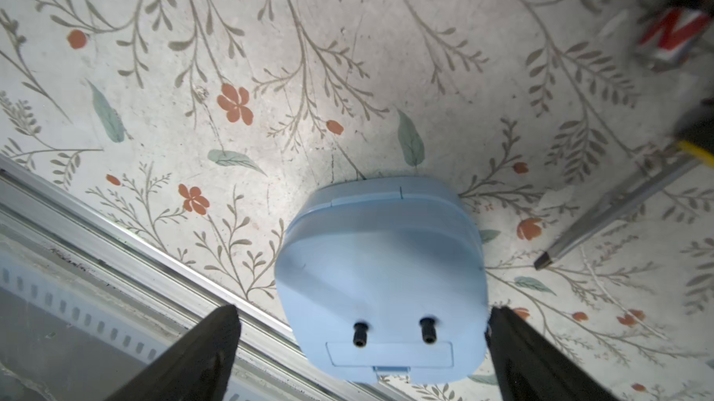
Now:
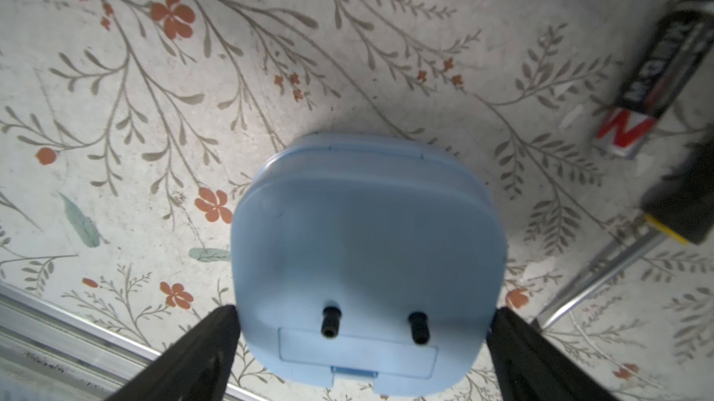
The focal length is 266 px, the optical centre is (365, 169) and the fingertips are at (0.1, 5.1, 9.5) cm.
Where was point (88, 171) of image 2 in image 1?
[116, 58]
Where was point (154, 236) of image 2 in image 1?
[176, 134]
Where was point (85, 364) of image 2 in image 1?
[105, 266]
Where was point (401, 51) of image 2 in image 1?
out of view
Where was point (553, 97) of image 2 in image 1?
out of view
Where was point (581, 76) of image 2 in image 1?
out of view
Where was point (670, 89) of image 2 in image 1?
out of view
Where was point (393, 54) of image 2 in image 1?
out of view
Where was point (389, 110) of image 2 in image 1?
[421, 5]
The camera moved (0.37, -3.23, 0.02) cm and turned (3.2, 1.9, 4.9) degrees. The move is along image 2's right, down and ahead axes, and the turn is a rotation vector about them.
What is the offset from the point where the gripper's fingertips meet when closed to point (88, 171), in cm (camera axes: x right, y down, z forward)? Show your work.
Match in image 1: (116, 58)
Lens distortion: small, but non-square pixels can throw off triangulation
Estimated depth ≈ 12.2 cm
Right of the camera = (x - centre x) × depth / focal length = (88 - 365) × 12.2 / 266 = -12.7 cm
Down from the camera = (y - centre y) × depth / focal length = (171 - 169) × 12.2 / 266 = 0.1 cm
From the fingertips = (right, down, depth) - fingertips = (-12.7, 0.1, 12.2) - (0.1, 5.1, 9.5) = (-12.8, -5.0, 2.7) cm
Between the fingers? no
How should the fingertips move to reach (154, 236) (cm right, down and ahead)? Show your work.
Match in image 1: (176, 134)
Lens distortion: small, but non-square pixels can throw off triangulation
Estimated depth ≈ 13.3 cm
Right of the camera ≈ -10.6 cm
Down from the camera ≈ 3.1 cm
From the fingertips = (right, down, depth) - fingertips = (-10.6, 3.1, 13.3) - (0.1, 5.1, 9.5) = (-10.7, -2.0, 3.8) cm
Between the fingers? no
